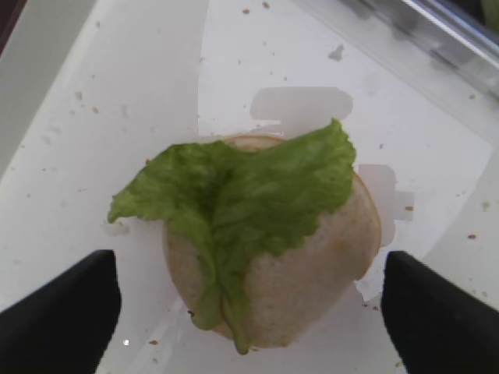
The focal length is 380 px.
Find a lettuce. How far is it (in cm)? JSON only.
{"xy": [242, 204], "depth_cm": 13.2}
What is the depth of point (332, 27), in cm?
14.9
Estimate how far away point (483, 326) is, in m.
0.077
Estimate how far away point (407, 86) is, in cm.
14.9
